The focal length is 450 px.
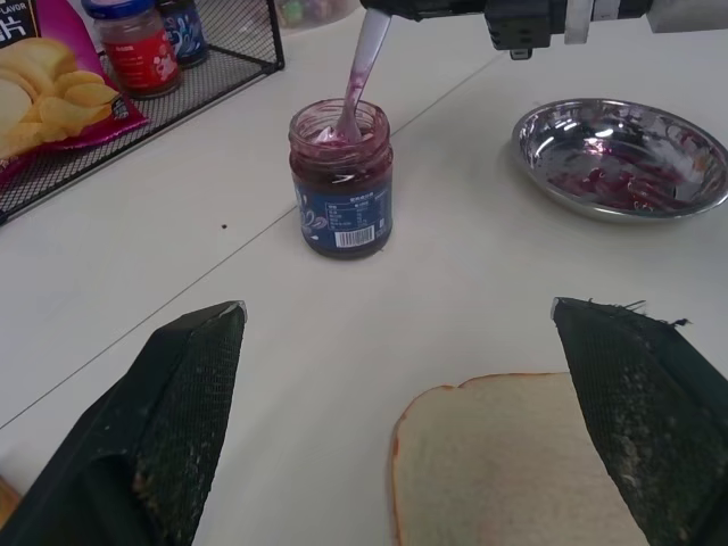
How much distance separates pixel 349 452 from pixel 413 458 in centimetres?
2.9

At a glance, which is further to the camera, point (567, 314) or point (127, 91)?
point (127, 91)

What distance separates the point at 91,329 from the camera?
0.25 m

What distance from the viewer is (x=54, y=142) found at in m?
0.34

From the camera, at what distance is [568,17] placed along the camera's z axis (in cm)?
20.7

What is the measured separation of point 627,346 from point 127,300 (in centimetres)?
26.5

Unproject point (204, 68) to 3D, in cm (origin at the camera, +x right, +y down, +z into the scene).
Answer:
(-16.4, -21.6, 46.2)

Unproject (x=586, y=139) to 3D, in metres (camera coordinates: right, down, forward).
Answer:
(0.171, -0.105, 0.340)

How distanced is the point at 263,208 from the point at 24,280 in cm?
15.5

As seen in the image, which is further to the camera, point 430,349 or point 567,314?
point 430,349

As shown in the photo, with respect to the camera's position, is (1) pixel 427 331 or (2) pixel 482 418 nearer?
(2) pixel 482 418

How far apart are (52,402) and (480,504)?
0.687 ft

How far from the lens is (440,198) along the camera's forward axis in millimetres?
316

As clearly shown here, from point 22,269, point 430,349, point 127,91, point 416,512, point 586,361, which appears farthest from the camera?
point 127,91

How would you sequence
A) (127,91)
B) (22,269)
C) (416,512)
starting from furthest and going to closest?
1. (127,91)
2. (22,269)
3. (416,512)

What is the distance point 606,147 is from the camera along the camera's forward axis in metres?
0.34

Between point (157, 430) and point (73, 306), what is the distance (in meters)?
0.25

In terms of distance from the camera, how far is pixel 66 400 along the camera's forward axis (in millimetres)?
224

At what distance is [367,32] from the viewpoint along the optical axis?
224 mm

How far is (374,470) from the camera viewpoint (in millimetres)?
195

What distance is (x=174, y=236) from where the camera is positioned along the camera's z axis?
0.30 metres

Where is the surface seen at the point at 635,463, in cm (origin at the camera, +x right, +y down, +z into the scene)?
(4.5, 3.1, 7.3)

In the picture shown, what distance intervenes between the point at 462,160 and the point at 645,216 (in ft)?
0.43
